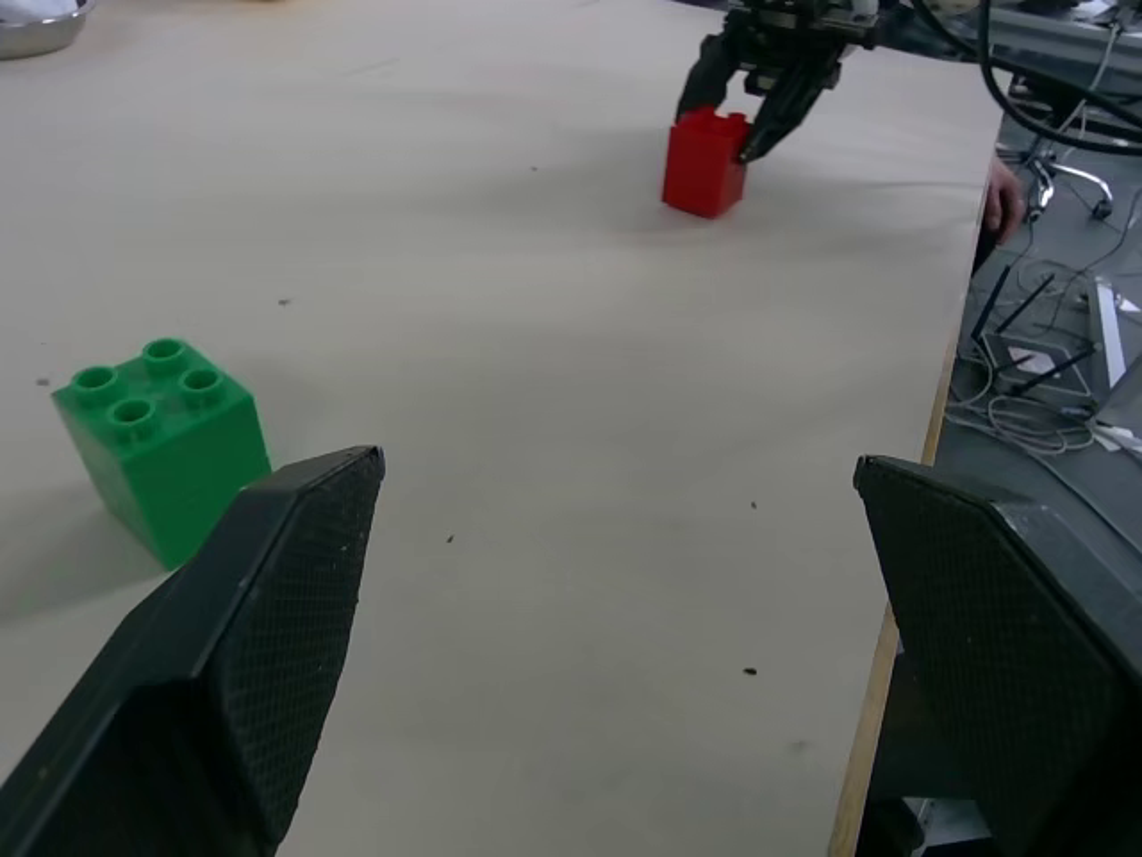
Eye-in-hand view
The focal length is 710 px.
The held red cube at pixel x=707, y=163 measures 4 centimeters across.
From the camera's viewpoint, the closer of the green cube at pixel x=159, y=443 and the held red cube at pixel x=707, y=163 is the green cube.
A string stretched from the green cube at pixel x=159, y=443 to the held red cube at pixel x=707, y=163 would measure 27 centimeters.
